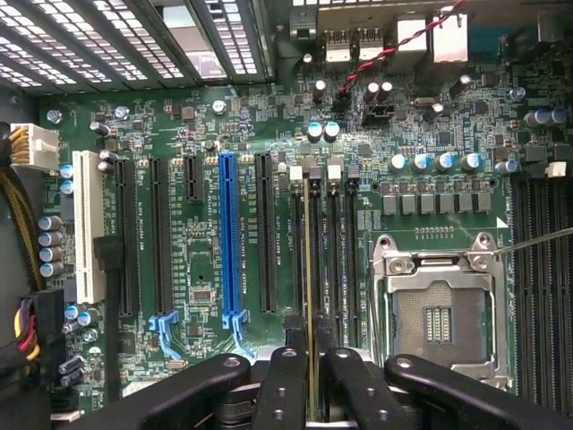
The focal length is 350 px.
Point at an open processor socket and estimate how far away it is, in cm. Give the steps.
Position in the image: (439, 309)
Opposite edges: (373, 312), (506, 310)
Size in the image = √((506 - 373)² + (312 - 310)²) = 133 px
Real size ≈ 7.5 cm
Distance = focal length × real size / size in the image = 350 × 7.5 / 133 = 19.7 cm
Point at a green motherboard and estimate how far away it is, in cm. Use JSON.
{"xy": [206, 116], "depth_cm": 20.8}
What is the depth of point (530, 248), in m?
0.197
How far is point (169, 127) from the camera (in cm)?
20.9
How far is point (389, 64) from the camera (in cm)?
19.2
